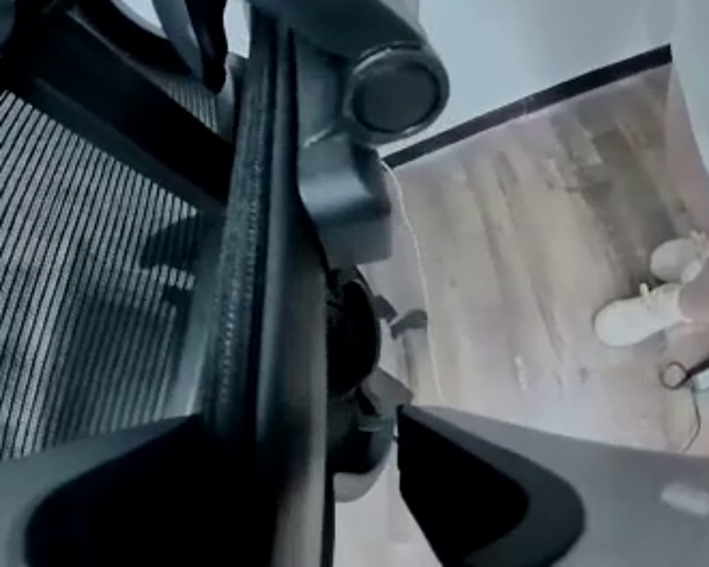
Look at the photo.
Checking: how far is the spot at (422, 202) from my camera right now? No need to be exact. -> Maybe 1.3 m.
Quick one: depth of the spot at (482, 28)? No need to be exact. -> I'd say 0.9 m.
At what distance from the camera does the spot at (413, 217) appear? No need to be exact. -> About 1.3 m.
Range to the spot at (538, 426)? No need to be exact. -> Depth: 0.9 m.
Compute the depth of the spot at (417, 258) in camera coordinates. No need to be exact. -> 1.2 m.
